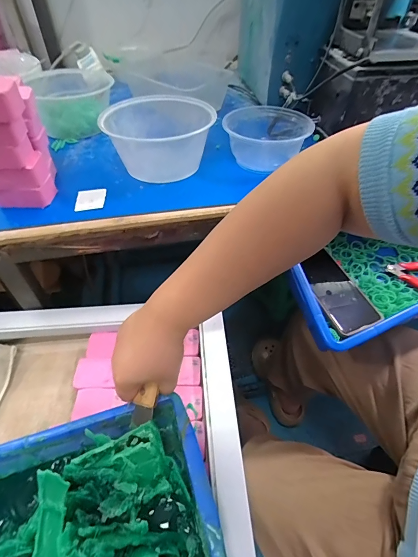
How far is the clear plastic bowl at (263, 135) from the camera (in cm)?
51.0
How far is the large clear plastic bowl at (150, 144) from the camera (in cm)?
50.3
